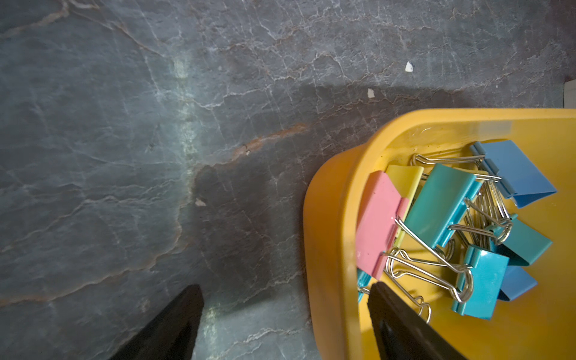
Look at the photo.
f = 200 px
Of the two, the spot at pixel 384,279 and the spot at pixel 87,237, which is closest to the camera? -> The spot at pixel 87,237
How far is the spot at pixel 370,307 located from the spot at pixel 87,237? A rough figure will do. -> 144 mm
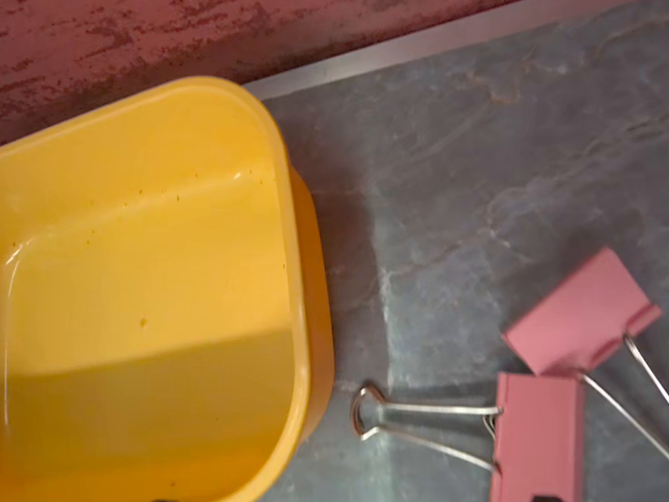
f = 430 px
Of the two, the spot at pixel 623,454 and the spot at pixel 386,187, which is closest to the camera? -> The spot at pixel 623,454
How far is the spot at pixel 511,10 located from the spot at pixel 276,330? A rough figure will do. -> 190 mm
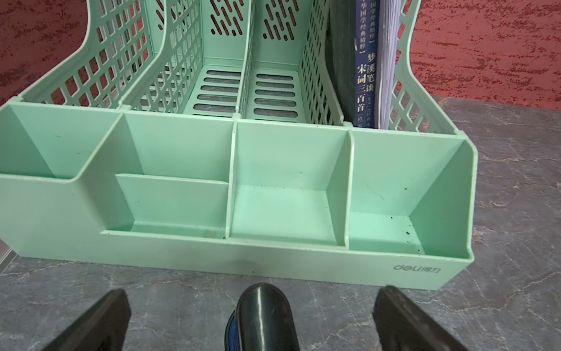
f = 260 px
Of the two, the spot at pixel 240,157 and the spot at pixel 260,316, which is closest to the camera? -> The spot at pixel 260,316
How far is the spot at pixel 317,224 located from the spot at pixel 260,316? A rough figure will do. -> 94 mm
